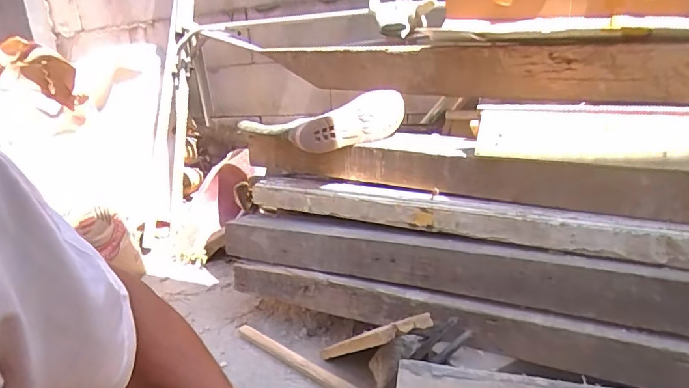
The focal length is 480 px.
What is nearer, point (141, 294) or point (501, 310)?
point (141, 294)

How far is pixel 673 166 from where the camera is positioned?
28.16 inches

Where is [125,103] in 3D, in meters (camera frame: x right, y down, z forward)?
(-0.753, -0.312, 1.642)

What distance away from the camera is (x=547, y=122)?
2.639ft

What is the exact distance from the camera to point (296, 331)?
3.448 ft

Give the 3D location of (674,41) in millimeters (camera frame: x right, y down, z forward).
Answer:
(615, -284, 888)

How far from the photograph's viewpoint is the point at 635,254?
726mm

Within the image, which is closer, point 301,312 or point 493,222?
point 493,222

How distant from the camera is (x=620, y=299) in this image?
0.725 m

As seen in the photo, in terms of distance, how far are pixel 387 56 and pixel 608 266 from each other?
75.0 cm

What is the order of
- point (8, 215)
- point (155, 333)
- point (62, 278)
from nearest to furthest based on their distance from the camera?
point (8, 215)
point (62, 278)
point (155, 333)

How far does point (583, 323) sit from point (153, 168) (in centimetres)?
130.3

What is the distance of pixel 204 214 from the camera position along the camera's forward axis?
1673 millimetres

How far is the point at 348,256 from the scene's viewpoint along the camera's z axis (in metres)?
0.935

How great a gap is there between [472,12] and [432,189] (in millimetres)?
555

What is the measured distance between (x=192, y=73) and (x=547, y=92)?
1040mm

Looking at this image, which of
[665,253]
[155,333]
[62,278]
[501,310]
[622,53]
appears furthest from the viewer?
[622,53]

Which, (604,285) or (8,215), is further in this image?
(604,285)

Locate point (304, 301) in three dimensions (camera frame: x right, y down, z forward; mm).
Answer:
(-83, 222, 990)

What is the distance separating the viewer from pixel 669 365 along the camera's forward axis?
26.77 inches

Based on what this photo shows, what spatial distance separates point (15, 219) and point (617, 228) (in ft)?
2.536

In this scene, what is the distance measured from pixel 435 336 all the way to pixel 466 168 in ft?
1.019

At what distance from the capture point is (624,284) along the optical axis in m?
0.725
